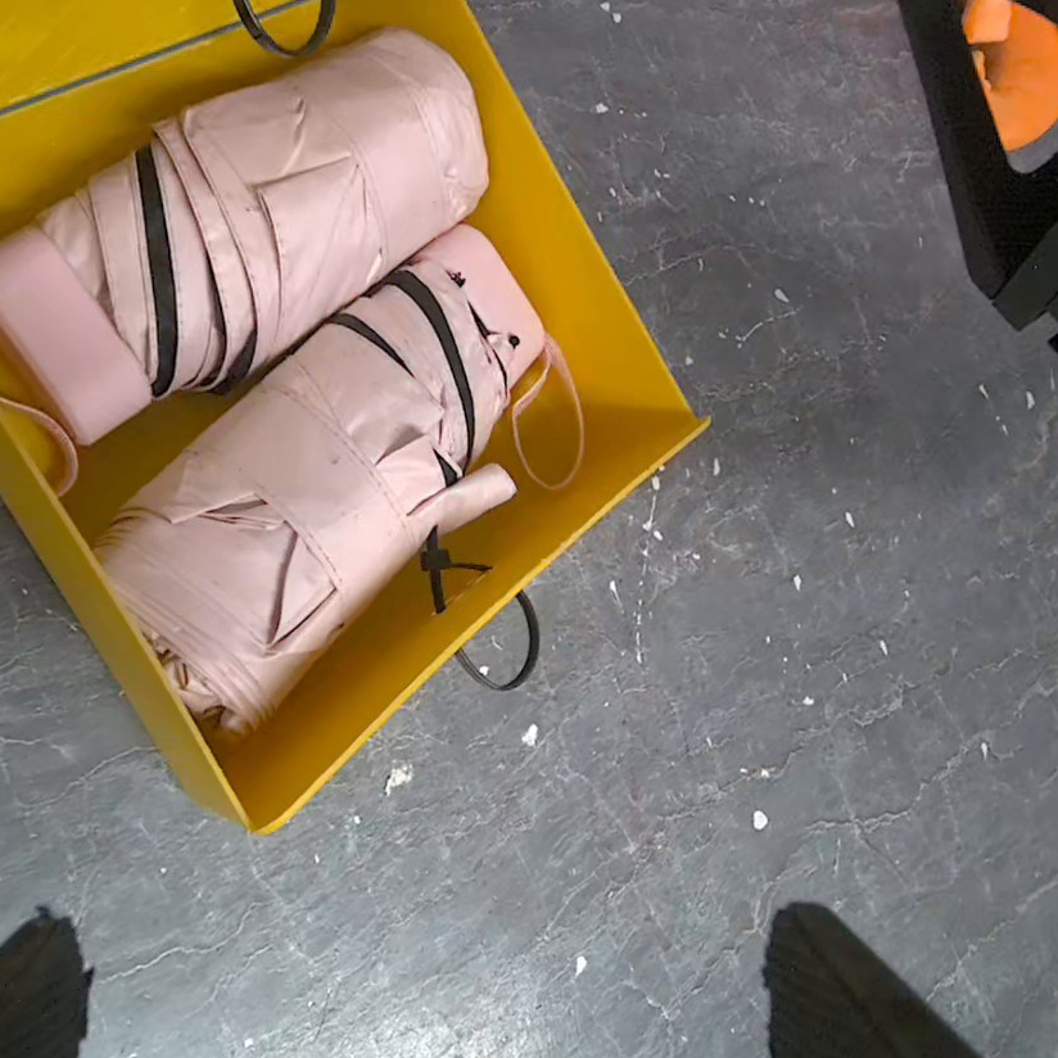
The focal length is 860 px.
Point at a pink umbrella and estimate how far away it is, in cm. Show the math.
Pixel: (295, 186)
Edges: (29, 375), (460, 68)
Size in the image = √((460 - 29)² + (375 - 68)²) = 529 px
True size ≈ 15.7 cm
Distance from the camera = focal length · true size / size in the image = 860 · 15.7 / 529 = 25.5 cm
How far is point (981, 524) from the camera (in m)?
0.457
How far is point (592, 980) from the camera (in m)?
0.293
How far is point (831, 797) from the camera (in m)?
0.363
